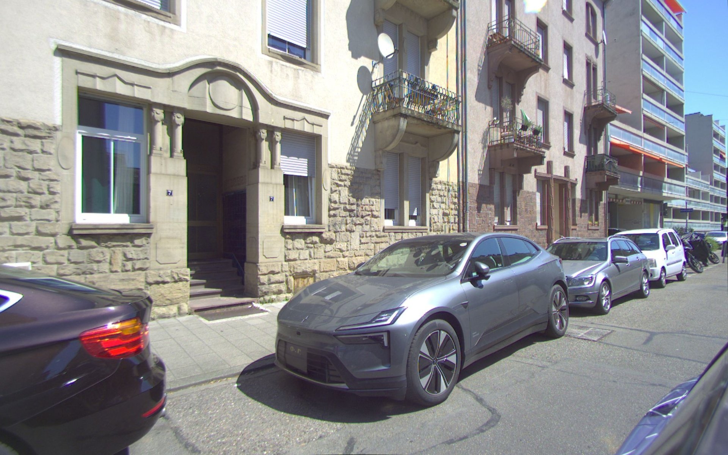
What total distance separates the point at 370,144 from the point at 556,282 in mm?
5830

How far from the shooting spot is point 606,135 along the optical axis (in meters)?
22.6

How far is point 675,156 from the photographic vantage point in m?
30.8

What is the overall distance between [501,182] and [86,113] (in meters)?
13.2

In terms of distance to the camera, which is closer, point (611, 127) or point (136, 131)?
point (136, 131)

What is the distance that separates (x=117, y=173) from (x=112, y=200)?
551 millimetres

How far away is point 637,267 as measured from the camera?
824 cm

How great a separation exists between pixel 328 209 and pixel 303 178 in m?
1.00

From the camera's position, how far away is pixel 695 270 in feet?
46.3

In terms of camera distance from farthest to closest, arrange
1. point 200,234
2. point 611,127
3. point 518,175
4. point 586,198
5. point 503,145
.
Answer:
point 611,127
point 586,198
point 518,175
point 503,145
point 200,234

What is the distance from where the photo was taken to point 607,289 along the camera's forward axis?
7125 mm

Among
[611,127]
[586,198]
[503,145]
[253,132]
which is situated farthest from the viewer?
[611,127]

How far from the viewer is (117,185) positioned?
6.62 m

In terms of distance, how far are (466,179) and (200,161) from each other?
8.28 metres

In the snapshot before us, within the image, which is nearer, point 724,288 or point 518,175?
point 724,288

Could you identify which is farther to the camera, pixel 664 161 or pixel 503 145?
pixel 664 161

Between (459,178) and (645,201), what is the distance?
2791cm

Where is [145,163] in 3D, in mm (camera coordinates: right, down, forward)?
(-3793, -1005, 6661)

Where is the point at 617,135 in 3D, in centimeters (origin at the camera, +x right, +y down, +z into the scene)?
(1621, -529, 2365)

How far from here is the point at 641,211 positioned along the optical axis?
104 feet

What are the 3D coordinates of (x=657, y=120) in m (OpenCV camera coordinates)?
(22.78, -7.58, 28.74)

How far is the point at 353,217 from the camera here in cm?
940

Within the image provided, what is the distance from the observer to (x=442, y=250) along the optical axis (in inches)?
219
